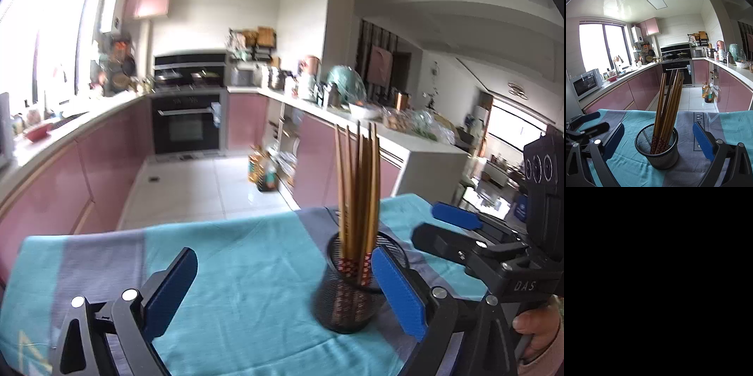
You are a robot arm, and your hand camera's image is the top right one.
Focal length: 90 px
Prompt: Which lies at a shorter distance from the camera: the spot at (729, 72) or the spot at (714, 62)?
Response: the spot at (729, 72)

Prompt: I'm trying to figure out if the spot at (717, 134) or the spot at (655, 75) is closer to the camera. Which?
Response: the spot at (717, 134)

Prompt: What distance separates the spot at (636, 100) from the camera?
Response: 1.30 m

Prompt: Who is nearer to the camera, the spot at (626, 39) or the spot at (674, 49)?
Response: the spot at (626, 39)

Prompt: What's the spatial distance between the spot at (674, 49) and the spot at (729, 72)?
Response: 1.96 m

